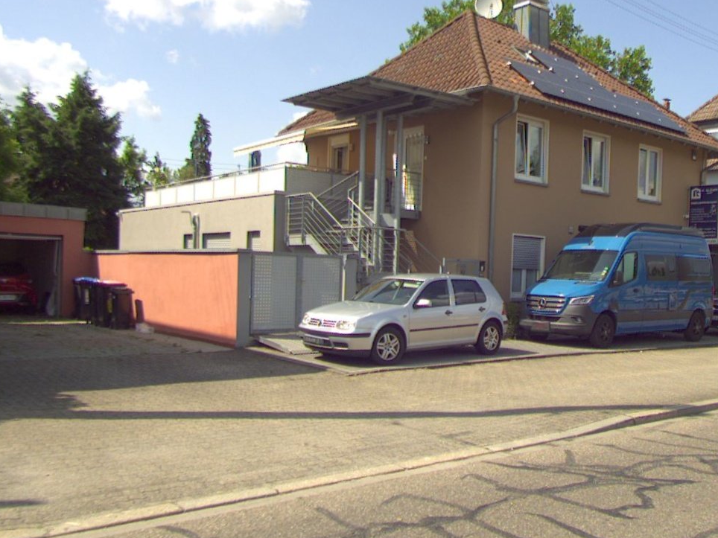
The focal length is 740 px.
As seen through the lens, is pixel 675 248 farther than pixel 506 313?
Yes

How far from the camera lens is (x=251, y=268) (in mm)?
13970

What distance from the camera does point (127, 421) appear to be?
7470 mm

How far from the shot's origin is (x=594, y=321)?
49.9 feet

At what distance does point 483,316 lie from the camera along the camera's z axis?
520 inches

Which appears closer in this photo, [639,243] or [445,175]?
[639,243]

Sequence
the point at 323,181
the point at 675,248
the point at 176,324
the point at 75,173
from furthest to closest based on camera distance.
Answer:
1. the point at 75,173
2. the point at 323,181
3. the point at 675,248
4. the point at 176,324

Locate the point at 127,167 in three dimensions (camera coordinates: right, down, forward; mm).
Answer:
(-17325, -7398, 57568)

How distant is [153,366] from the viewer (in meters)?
11.3

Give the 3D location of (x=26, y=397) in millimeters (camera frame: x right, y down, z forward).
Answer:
(-3695, 1388, 8516)

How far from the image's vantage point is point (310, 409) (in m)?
8.38

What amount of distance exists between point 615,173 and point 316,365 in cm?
1252

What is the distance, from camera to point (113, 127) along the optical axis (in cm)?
5375

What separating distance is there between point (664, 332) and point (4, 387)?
1405 cm

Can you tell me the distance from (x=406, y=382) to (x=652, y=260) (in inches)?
352

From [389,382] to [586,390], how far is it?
108 inches

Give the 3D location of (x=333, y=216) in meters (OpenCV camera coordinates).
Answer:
(-0.64, -1.29, 19.02)

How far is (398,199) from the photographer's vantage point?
1743 cm

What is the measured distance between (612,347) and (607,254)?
3776 mm

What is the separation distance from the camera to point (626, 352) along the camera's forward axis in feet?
48.9

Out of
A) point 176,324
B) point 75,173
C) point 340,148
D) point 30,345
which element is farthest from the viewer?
point 75,173

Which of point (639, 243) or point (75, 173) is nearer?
point (639, 243)

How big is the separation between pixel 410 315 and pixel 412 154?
849cm
